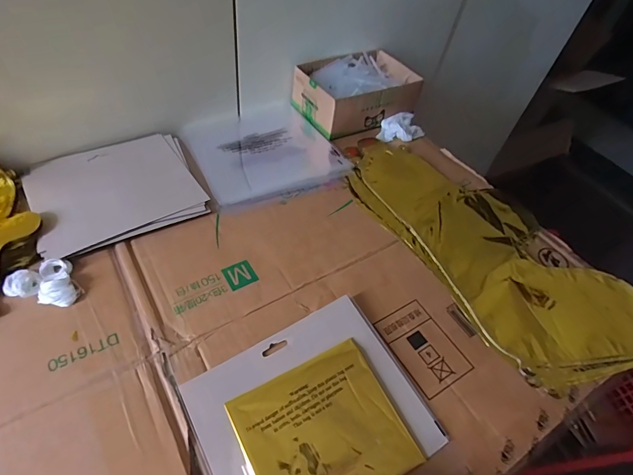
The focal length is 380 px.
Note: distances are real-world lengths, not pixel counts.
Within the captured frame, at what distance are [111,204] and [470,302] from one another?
0.46m

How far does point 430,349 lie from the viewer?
410 mm

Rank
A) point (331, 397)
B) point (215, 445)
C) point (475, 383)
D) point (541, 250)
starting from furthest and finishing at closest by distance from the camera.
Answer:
point (541, 250) → point (475, 383) → point (331, 397) → point (215, 445)

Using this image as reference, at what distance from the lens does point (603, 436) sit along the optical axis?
78.5 centimetres

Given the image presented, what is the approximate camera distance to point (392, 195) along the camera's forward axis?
54.7cm

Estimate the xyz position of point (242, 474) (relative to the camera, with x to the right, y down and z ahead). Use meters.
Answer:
(-0.062, 0.196, 0.310)

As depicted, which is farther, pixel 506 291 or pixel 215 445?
pixel 506 291

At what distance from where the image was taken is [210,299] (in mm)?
408

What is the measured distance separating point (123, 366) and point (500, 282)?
1.409 ft

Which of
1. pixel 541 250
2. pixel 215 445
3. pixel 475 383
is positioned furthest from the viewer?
pixel 541 250

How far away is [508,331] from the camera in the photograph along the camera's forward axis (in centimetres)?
43.3

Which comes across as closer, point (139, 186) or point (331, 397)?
point (331, 397)

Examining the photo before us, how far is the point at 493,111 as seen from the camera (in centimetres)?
136.1

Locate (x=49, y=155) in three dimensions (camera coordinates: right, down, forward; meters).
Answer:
(-0.377, -0.116, 0.509)

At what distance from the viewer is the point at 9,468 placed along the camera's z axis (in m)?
0.29

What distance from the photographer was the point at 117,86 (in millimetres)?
525

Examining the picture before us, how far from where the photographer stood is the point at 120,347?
0.36 metres

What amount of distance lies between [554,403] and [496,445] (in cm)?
8.3

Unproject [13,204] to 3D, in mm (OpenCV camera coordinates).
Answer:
(-384, -42, 455)

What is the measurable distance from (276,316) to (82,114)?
40.2cm

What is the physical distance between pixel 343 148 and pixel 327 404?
0.40 meters

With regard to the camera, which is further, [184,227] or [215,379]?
[184,227]

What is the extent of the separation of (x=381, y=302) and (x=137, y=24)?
48.7cm
